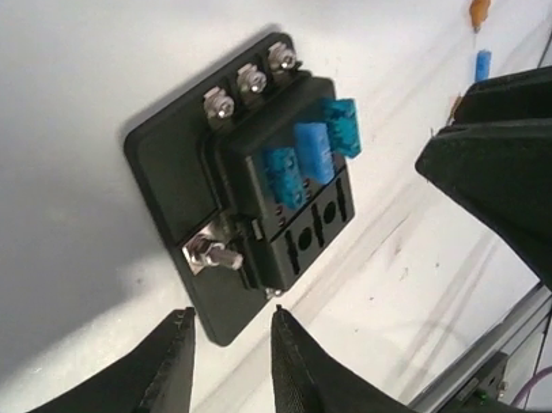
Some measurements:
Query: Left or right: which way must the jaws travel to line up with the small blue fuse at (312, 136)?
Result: right
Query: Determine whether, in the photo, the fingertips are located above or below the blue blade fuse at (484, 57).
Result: below
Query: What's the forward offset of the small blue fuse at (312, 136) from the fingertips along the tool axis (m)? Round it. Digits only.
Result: 0.05
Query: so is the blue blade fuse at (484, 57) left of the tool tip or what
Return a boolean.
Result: false
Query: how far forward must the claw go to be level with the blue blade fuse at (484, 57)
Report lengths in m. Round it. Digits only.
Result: 0.19
